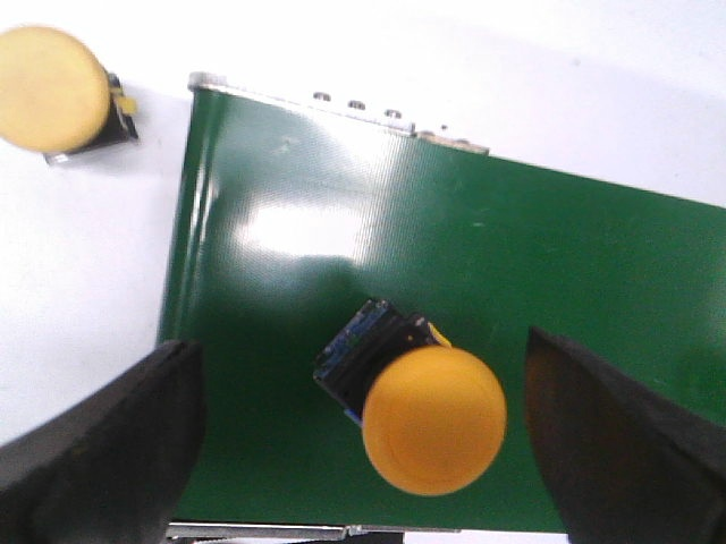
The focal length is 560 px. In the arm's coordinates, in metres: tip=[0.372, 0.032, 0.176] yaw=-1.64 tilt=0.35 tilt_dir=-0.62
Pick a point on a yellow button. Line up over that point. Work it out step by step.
Yellow button: pixel (422, 410)
Going straight down, the gripper lands at: (308, 320)
Offset right in the image: about 0.017 m
Offset up in the image: about -0.006 m
Image right, in the arm's axes = (cos(yaw), sin(yaw)) = (cos(-1.64), sin(-1.64)) = (-0.069, -0.998)
Image up, in the arm's axes = (-sin(yaw), cos(yaw)) = (0.998, -0.069)
Move = offset right * image right + offset up * image up = 0.017 * (-0.069, -0.998) + (-0.006) * (0.998, -0.069) = (-0.007, -0.017) m
Goal = tip + move = (0.372, 0.032) + (-0.007, -0.017) = (0.365, 0.015) m
Distance to move = sqrt((-0.007)^2 + (-0.017)^2) = 0.018 m
Lined up before moving (within 0.02 m)? 0.018 < 0.02, so yes
